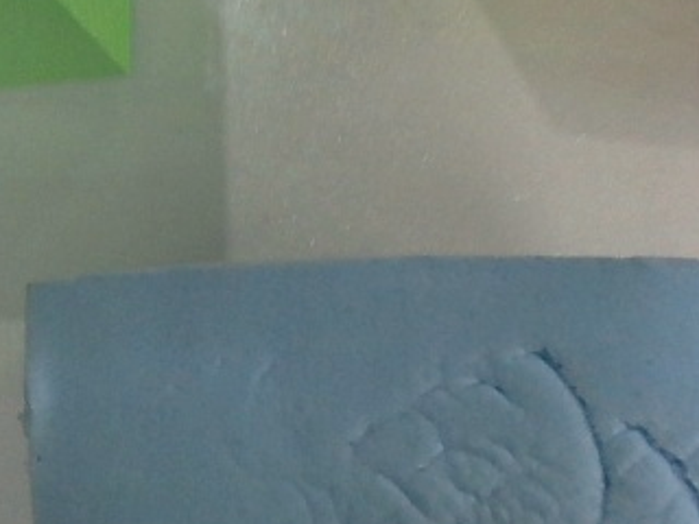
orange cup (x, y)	Not in frame.
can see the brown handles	Nope.
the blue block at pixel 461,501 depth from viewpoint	5.9 centimeters.
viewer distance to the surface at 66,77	15.9 centimeters.
